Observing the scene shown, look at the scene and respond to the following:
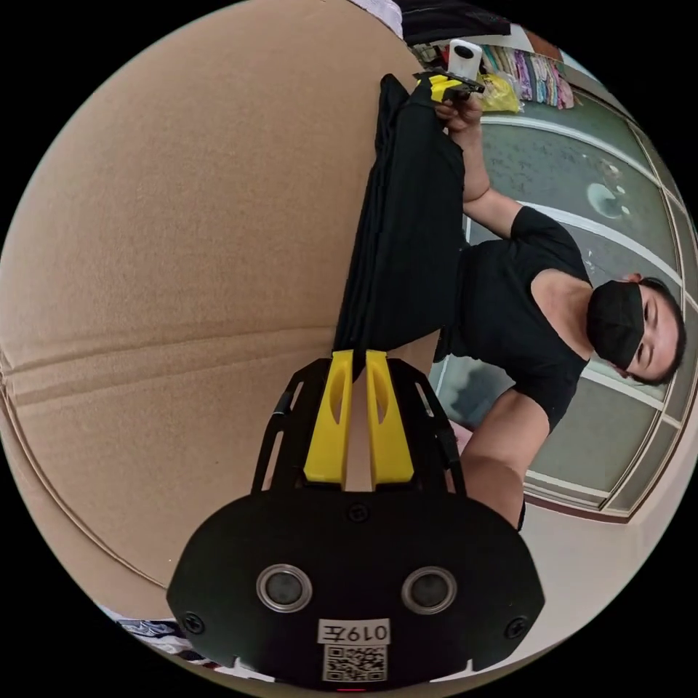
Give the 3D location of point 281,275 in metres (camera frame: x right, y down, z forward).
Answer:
(-0.068, -0.075, 0.181)

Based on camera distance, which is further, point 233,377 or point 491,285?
point 491,285

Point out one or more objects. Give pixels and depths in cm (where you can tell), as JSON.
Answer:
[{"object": "big brown cardboard sheet", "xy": [182, 254], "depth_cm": 10.9}, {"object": "person", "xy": [523, 306]}]

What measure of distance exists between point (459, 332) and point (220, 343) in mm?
814

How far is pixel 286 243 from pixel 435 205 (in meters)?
0.288

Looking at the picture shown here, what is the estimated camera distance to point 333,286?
23.7 cm

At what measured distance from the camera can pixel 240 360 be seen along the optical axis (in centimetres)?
17.3

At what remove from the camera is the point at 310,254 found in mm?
197

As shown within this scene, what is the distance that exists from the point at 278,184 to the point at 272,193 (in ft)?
0.040

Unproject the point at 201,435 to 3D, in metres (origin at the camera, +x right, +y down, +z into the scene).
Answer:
(-0.145, 0.078, 0.154)

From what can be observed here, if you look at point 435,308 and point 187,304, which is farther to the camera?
point 435,308

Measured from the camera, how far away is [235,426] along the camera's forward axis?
0.184 meters

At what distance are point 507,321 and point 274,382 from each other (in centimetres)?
68.9

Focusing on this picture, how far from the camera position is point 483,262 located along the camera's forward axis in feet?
1.947

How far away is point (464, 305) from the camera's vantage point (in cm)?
68.0

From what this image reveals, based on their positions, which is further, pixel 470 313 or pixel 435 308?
pixel 470 313

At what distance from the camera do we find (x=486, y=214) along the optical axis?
0.579m

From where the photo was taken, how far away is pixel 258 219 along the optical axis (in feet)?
0.472
